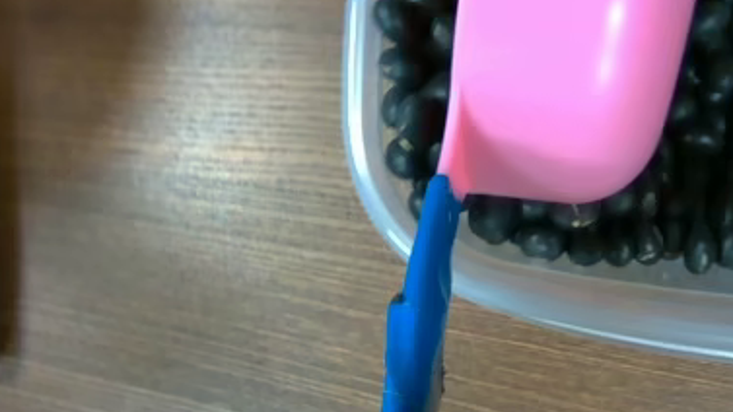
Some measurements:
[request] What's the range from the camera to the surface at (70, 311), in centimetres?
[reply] 25.1 cm
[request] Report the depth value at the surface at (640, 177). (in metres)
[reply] 0.145 m
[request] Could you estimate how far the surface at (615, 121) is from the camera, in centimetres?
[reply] 11.2 cm
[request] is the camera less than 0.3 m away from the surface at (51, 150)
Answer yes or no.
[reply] yes
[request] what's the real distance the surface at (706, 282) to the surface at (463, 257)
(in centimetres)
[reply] 5.7 cm
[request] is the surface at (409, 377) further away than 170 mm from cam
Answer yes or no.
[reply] no
